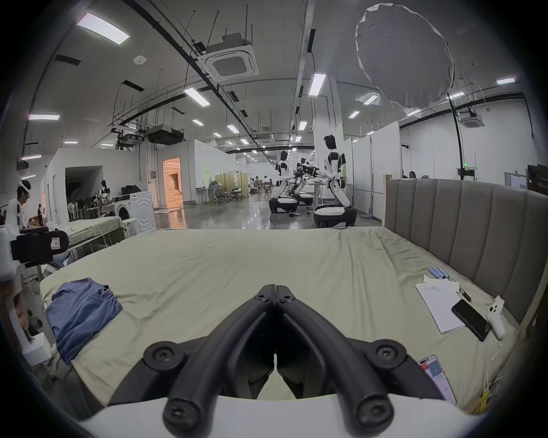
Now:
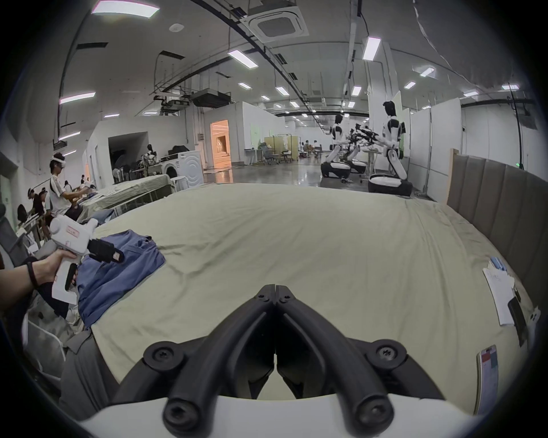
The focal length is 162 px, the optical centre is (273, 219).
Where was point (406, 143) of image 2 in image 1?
[349, 171]
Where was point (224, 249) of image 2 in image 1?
[168, 297]
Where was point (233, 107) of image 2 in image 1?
[185, 145]
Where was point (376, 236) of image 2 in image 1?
[300, 274]
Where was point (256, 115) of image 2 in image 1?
[207, 153]
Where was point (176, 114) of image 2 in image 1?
[130, 149]
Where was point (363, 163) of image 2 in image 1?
[310, 195]
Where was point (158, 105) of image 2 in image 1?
[115, 137]
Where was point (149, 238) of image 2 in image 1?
[107, 287]
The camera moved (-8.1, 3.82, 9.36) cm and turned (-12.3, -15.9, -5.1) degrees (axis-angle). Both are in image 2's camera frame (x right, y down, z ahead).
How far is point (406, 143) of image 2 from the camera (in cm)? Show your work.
In image 1: (349, 171)
Lens distortion: too large to triangulate
Estimated depth ≈ 283.4 cm
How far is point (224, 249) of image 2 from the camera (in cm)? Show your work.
In image 1: (168, 297)
Lens distortion: too large to triangulate
Estimated depth ≈ 40.9 cm
